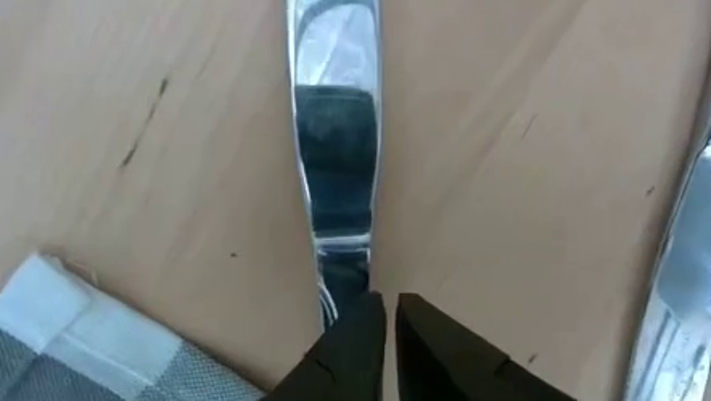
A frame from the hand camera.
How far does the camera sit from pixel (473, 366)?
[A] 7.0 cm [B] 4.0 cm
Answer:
A
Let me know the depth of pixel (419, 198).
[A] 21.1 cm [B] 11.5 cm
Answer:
B
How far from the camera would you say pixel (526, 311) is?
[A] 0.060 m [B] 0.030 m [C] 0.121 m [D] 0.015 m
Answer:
C
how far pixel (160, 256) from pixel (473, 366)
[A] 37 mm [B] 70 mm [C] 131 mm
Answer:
B
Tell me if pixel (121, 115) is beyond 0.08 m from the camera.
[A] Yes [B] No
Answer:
A
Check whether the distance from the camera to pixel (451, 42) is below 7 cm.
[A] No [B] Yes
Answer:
A
